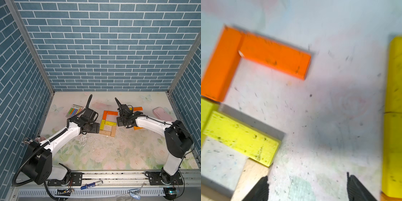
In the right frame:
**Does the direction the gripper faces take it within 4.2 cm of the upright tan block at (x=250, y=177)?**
No

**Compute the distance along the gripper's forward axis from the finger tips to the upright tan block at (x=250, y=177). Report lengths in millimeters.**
Roughly 33 mm

